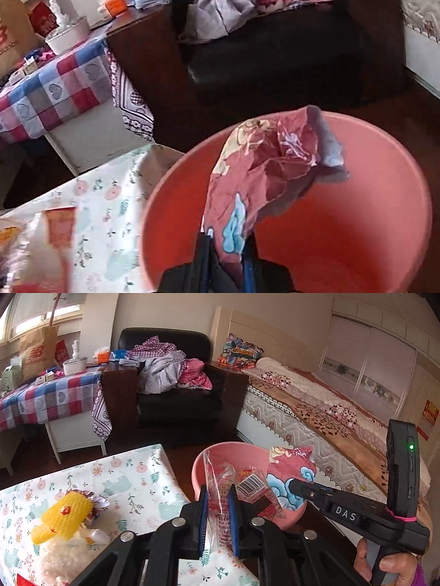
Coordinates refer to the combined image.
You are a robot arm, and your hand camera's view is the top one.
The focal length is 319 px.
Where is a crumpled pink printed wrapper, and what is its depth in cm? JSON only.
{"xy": [274, 170], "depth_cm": 11.1}
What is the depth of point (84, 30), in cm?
105.1
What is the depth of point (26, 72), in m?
0.996
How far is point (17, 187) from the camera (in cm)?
141.5
